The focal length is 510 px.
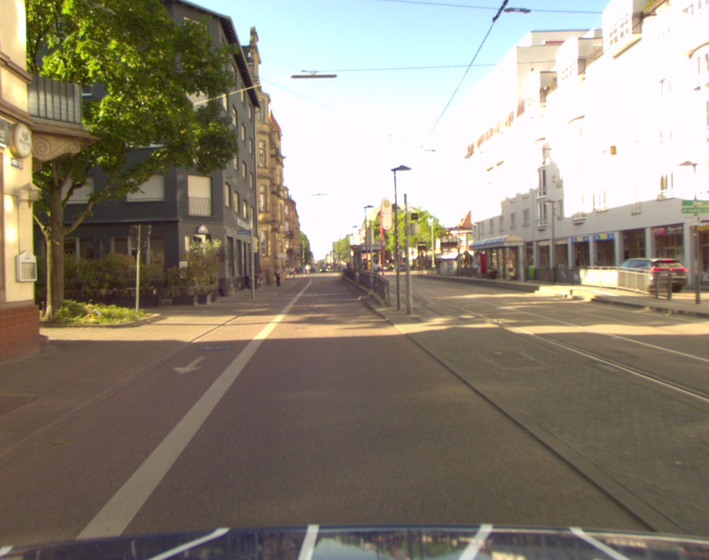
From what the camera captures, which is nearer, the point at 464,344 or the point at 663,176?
the point at 464,344

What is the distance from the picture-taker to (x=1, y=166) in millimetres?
8054

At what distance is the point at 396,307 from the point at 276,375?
11052mm

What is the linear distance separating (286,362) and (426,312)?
27.7ft

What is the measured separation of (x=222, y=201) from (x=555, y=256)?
30.9 m

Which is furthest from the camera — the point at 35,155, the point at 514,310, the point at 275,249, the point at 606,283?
the point at 275,249

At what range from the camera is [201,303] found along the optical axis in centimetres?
2243

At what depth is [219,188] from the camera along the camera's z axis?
27.1 meters

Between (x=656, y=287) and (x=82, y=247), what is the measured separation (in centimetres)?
2940

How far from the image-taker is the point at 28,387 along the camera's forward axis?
6.95 meters

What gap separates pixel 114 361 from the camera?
356 inches

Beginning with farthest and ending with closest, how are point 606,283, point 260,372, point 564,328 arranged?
1. point 606,283
2. point 564,328
3. point 260,372

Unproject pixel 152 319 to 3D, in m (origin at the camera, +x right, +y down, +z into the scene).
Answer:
(-6.51, 1.25, 15.75)

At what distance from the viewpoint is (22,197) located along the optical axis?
27.9 ft

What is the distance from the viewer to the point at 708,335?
464 inches

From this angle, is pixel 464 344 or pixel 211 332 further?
pixel 211 332

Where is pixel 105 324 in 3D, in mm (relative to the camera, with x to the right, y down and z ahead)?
(-6969, 1220, 13643)

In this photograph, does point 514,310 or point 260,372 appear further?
point 514,310

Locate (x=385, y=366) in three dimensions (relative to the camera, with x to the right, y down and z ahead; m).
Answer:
(0.44, 1.39, 8.31)

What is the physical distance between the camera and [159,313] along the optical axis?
1938 centimetres

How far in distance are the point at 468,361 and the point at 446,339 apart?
8.07 ft

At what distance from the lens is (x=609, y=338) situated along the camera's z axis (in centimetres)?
1164

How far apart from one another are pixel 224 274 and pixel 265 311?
8294mm
